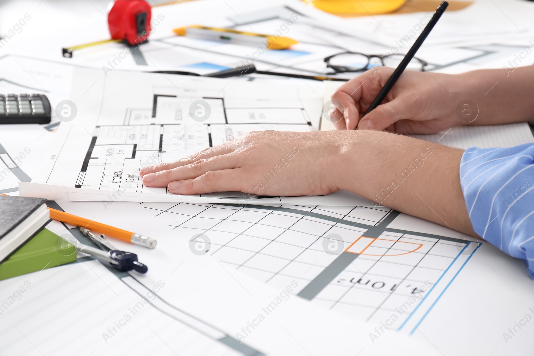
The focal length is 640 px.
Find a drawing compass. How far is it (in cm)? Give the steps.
Pixel: (111, 253)
Edge pixels: (79, 229), (146, 272)
Apparent size = sqrt((146 - 79)^2 + (272 - 229)^2) = 80 px
True size: about 6.5 cm
Distance = focal length * true size / apparent size = 640 * 6.5 / 80 = 52.0 cm
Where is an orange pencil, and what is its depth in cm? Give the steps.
Pixel: (102, 229)
Edge pixels: (48, 209), (155, 245)
Apparent size = sqrt((155 - 48)^2 + (245 - 209)^2) = 113 px
True size: about 9.9 cm
Distance = focal length * true size / apparent size = 640 * 9.9 / 113 = 56.1 cm
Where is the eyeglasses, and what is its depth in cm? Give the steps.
Pixel: (369, 62)
Edge pixels: (324, 61), (427, 63)
Apparent size = sqrt((427 - 324)^2 + (63 - 61)^2) = 103 px
True size: about 16.2 cm
Distance = focal length * true size / apparent size = 640 * 16.2 / 103 = 100.7 cm
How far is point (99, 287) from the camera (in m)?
0.504
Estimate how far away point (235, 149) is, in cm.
66.0
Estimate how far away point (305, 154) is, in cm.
64.6
